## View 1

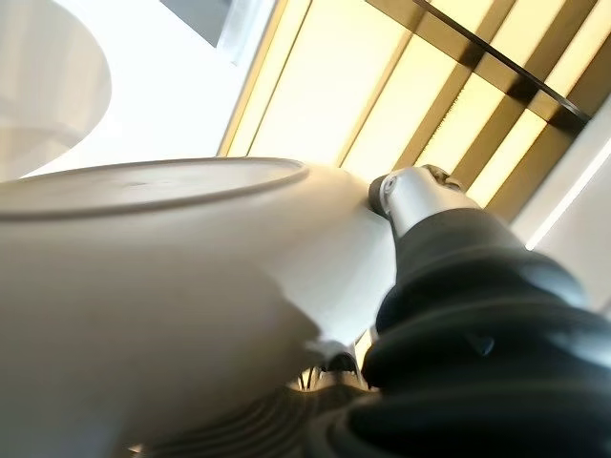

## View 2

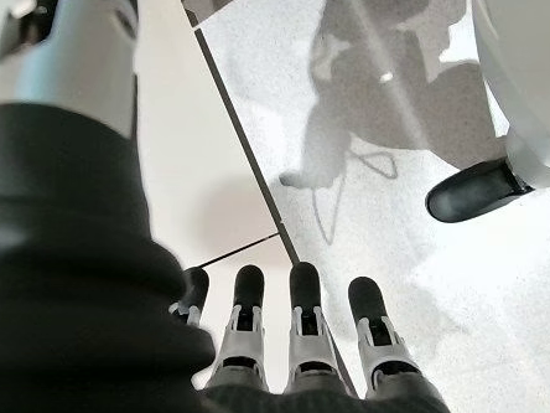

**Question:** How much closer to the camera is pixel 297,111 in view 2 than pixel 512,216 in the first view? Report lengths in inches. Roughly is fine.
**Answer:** 5

